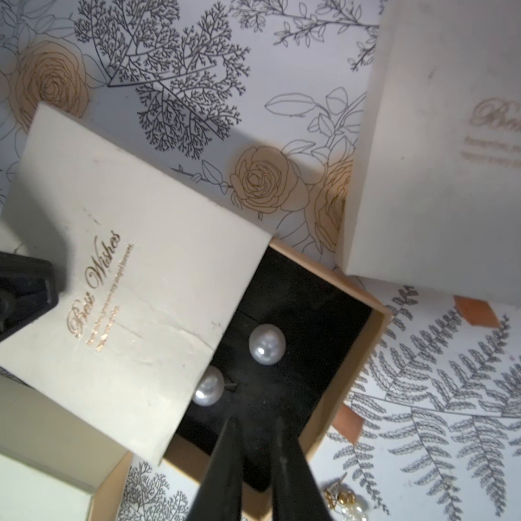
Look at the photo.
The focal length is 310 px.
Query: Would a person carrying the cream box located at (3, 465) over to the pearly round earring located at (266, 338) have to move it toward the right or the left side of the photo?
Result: Right
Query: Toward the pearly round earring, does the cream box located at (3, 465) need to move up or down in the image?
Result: Up
